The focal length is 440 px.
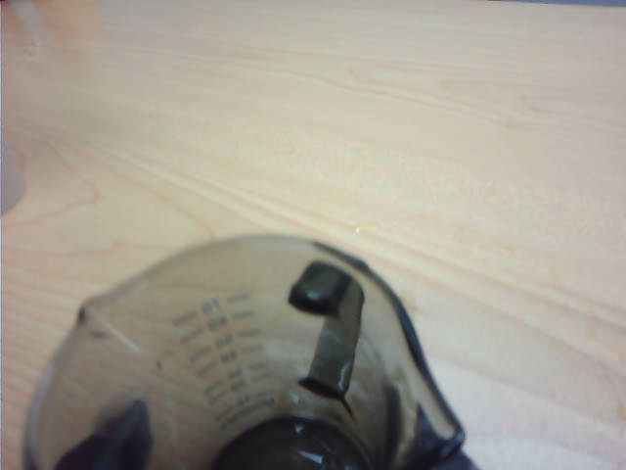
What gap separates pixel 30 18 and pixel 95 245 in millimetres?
502

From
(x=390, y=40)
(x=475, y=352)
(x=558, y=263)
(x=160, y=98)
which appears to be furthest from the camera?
(x=390, y=40)

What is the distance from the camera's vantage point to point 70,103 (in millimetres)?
320

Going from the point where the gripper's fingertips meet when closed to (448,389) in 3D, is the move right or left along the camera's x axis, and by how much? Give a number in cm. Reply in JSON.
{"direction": "right", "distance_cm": 4.7}

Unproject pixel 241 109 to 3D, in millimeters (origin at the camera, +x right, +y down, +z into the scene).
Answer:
(-50, -80, 288)

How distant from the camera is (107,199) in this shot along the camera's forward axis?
22.2 centimetres

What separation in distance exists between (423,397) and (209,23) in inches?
16.89

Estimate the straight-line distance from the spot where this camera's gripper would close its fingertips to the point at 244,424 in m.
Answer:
0.043

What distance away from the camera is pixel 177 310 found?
16.3 cm

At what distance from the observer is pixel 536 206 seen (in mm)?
189

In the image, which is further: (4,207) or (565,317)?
(4,207)

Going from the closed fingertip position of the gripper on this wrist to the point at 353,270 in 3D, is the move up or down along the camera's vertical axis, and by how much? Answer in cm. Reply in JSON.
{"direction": "up", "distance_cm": 2.3}

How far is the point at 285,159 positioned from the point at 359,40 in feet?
0.604

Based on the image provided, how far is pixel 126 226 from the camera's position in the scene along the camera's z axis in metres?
0.203

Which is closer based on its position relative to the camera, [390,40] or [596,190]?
[596,190]

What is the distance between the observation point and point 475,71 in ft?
0.977

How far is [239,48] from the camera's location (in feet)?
1.241

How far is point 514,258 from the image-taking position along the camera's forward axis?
0.167 metres

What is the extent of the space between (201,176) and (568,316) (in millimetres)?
175

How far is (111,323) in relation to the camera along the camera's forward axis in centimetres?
16.1

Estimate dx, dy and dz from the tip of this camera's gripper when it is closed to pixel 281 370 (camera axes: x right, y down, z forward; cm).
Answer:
(-0.3, 0.7, 4.7)

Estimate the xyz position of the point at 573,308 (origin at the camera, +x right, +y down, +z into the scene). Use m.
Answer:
(0.084, 0.025, 0.147)

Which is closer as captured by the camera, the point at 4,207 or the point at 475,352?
the point at 475,352

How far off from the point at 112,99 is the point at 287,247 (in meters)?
0.215

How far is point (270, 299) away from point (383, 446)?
6.5 cm

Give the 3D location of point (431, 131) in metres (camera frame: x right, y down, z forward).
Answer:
(0.062, -0.056, 0.244)

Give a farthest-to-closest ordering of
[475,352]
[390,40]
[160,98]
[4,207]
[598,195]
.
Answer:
[390,40]
[160,98]
[4,207]
[598,195]
[475,352]
